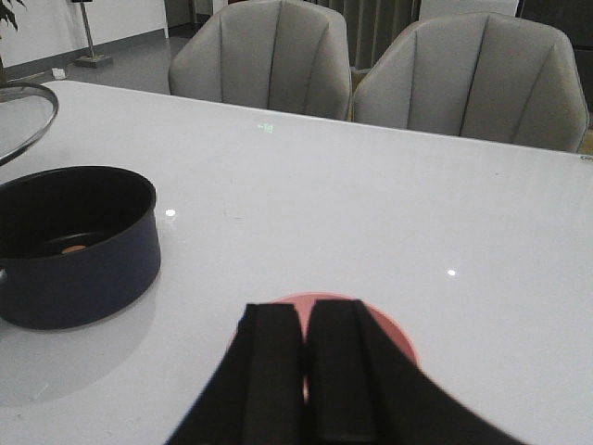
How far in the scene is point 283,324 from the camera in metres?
0.10

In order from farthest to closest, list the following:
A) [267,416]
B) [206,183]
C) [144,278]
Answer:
[206,183], [144,278], [267,416]

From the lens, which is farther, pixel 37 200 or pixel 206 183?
pixel 206 183

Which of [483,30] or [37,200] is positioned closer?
[37,200]

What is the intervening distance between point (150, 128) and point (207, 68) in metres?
0.42

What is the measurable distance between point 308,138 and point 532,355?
0.52 m

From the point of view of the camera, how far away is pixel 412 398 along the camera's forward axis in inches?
2.96

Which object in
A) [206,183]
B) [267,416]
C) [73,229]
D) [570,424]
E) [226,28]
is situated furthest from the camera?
[226,28]

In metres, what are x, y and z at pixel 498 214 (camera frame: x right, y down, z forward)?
(0.268, 0.003, 0.600)

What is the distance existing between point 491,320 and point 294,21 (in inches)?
37.40

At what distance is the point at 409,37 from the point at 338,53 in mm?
164

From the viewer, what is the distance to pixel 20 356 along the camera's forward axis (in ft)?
1.27

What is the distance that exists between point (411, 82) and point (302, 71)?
27.3 cm

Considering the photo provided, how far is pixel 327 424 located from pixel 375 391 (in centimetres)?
1.0

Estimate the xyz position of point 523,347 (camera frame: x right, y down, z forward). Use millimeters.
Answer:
(203, 120, 407)

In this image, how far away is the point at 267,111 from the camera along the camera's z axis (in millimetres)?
928

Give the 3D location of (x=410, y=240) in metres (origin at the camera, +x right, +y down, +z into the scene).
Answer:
(0.139, 0.034, 0.544)

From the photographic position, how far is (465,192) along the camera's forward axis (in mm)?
650

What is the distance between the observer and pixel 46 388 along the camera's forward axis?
360 millimetres

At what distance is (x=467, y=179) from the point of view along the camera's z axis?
0.68 meters

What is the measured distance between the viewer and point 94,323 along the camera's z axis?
41.9cm

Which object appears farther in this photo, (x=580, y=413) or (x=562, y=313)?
(x=562, y=313)

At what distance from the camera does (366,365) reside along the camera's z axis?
0.289 feet
